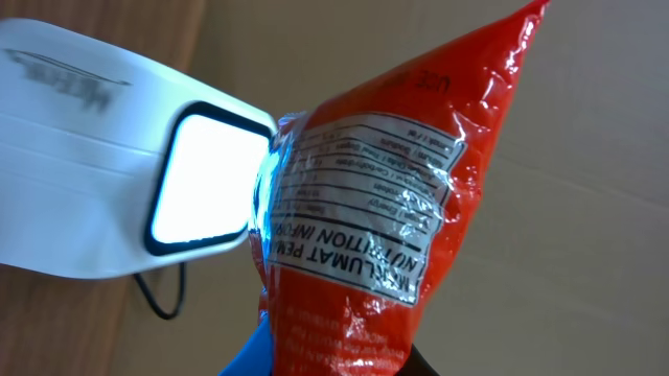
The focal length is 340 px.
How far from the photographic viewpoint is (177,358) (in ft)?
0.954

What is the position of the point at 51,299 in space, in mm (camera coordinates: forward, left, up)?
(194, 162, -65)

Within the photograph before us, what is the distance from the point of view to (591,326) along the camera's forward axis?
0.292 m

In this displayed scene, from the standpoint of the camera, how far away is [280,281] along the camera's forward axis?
0.222 feet

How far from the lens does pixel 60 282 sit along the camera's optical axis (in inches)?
7.72

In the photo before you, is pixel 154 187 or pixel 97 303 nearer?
pixel 154 187

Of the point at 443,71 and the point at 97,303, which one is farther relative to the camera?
the point at 97,303

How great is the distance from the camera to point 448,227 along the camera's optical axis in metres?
0.070

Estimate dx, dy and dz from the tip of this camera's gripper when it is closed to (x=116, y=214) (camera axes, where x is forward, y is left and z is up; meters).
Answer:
(0.034, 0.082, 0.024)

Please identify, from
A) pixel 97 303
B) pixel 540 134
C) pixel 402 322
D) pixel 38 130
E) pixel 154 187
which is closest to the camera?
pixel 402 322

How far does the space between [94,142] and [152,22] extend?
12.1 cm

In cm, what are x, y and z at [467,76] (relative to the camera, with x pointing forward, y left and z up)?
(7.0, -2.8, 2.3)

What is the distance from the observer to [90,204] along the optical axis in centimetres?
12.1

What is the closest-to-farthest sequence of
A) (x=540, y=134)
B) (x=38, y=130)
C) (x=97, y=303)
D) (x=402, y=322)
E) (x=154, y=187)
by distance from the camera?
(x=402, y=322)
(x=38, y=130)
(x=154, y=187)
(x=97, y=303)
(x=540, y=134)

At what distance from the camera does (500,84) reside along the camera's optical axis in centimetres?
7.1

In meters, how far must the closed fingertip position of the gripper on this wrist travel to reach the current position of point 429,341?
0.232

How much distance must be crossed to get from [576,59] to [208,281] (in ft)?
1.170

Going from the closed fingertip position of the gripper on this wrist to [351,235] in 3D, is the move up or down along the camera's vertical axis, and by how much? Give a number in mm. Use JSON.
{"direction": "up", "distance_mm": 26}

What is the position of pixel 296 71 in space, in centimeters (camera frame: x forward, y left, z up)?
(27.2, 2.8, 9.3)

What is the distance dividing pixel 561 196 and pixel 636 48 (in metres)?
0.133

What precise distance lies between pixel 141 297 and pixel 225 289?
70 mm

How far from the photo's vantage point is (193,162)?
154 mm

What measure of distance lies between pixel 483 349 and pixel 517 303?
0.049 m

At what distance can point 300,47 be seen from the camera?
10.64 inches

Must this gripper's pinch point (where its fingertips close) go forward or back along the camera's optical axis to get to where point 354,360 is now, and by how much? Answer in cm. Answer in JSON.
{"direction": "back", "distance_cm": 3.3}

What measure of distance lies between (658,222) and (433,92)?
0.341 metres

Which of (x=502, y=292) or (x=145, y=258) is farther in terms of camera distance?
(x=502, y=292)
